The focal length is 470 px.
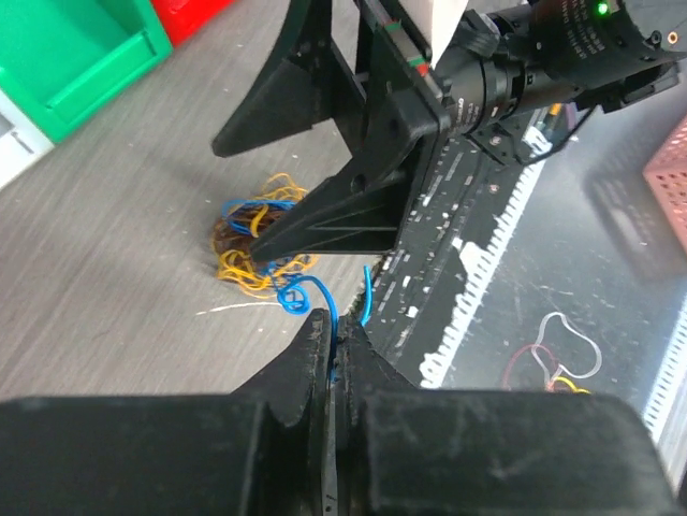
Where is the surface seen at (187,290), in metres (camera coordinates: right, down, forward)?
(-0.139, 0.029, 0.412)

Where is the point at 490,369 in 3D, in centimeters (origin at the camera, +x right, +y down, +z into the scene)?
(17.1, 13.0, 54.3)

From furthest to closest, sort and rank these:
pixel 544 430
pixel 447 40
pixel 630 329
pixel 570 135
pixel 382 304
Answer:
1. pixel 630 329
2. pixel 570 135
3. pixel 382 304
4. pixel 447 40
5. pixel 544 430

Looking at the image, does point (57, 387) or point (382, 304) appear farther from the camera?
point (382, 304)

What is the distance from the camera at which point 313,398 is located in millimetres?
79

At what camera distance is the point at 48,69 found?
0.367m

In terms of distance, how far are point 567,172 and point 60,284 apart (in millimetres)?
581

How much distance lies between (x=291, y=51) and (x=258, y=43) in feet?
0.747

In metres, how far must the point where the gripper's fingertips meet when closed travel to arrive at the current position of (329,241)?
0.109

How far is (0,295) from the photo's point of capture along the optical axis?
35.5 cm

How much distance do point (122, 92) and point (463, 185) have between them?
0.359 meters

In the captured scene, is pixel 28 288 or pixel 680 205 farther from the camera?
pixel 680 205

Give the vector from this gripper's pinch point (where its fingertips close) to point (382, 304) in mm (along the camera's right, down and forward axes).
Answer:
(46, 31, 342)

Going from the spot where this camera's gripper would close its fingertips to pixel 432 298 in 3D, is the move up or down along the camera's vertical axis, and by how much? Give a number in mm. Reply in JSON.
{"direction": "down", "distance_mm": 26}

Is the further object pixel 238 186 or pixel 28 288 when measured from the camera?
pixel 238 186

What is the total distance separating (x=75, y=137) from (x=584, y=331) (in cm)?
61.4

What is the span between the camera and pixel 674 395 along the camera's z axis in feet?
2.233

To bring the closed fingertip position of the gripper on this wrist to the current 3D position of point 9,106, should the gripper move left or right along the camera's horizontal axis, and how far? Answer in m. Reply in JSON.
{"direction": "left", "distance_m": 0.221}

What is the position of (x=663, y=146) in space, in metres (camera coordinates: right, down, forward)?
(0.460, -0.159, 0.665)

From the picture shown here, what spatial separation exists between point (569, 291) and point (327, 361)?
57.5 cm

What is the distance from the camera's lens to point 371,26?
0.694 feet

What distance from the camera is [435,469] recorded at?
0.031 metres

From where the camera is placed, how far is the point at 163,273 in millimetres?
404

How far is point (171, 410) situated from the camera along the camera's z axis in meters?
0.034

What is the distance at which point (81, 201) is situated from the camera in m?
0.378

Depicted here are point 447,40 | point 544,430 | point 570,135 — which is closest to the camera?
point 544,430

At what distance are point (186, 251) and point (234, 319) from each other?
77 mm
